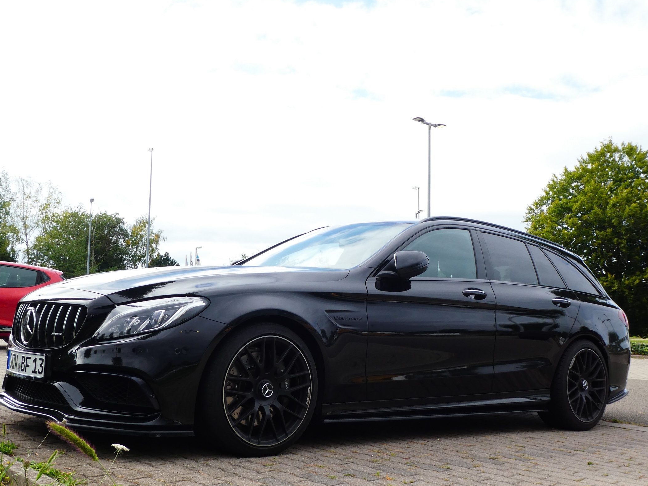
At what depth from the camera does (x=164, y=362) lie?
3.74 meters

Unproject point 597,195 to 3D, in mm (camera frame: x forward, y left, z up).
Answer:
(41858, -16891, 2925)

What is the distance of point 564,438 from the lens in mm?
5588

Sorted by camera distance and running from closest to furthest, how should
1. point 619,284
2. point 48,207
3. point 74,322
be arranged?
point 74,322 → point 619,284 → point 48,207

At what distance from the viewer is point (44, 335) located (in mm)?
4066

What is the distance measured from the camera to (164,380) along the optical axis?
12.3ft

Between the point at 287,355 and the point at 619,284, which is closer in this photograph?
the point at 287,355

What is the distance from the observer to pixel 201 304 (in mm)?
3913

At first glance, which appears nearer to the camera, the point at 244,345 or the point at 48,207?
the point at 244,345

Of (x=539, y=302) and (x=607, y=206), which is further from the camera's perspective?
(x=607, y=206)

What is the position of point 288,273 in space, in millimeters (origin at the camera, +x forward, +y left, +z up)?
(4419, 232, -202)

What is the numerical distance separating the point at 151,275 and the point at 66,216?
6916 centimetres

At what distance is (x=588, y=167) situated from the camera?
43.9 metres

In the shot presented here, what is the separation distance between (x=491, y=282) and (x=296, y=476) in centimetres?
257

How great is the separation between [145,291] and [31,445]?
1110 millimetres

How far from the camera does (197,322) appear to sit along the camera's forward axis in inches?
151

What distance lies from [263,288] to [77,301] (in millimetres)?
1079

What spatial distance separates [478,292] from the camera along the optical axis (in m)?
5.34

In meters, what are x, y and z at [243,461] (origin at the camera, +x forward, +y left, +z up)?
(3.91, 0.47, -1.26)

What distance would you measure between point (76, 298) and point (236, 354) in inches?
39.5

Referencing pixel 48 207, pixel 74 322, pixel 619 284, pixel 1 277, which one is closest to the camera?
pixel 74 322

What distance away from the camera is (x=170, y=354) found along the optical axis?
12.3 ft

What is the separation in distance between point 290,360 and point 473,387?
176 centimetres
